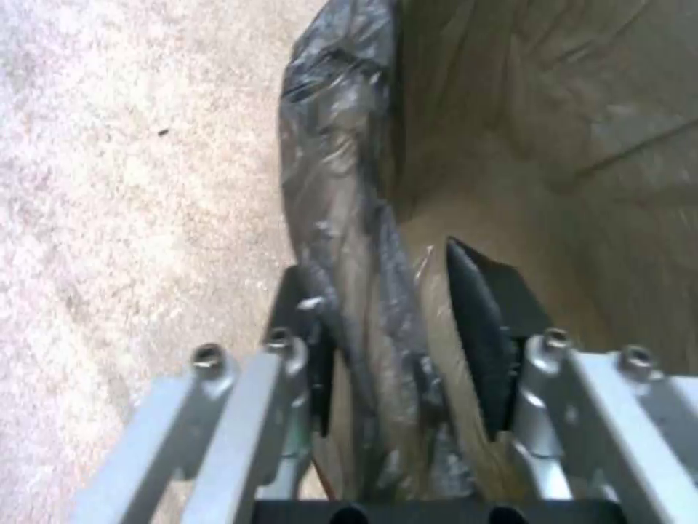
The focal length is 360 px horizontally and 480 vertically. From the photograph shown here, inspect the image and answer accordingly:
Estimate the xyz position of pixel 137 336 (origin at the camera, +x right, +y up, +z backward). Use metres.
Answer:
(-0.166, -0.040, -0.277)

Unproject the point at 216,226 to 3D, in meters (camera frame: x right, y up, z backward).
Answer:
(-0.119, 0.028, -0.317)

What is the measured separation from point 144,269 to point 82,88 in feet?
0.517

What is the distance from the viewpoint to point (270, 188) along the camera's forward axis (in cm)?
34.0

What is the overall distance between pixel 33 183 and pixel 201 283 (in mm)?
155

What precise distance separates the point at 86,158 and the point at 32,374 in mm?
143

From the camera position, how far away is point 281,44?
1.312ft

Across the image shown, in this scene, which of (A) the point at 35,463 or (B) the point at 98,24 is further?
(B) the point at 98,24

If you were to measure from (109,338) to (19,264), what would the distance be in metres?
0.084

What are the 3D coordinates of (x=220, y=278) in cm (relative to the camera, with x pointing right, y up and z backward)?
(-11.0, -0.6, -30.4)

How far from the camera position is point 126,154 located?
1.054 ft

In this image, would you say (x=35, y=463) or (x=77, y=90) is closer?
(x=35, y=463)

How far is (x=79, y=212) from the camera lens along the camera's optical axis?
0.298 meters

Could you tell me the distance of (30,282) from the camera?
0.899ft

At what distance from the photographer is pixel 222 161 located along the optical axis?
0.339 meters

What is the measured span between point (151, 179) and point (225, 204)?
0.222 feet

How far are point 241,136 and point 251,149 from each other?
15 millimetres

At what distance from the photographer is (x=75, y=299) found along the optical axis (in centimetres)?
27.7

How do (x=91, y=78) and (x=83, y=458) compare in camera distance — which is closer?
(x=83, y=458)

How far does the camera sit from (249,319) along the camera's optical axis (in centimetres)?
29.9

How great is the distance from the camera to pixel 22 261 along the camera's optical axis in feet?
0.910
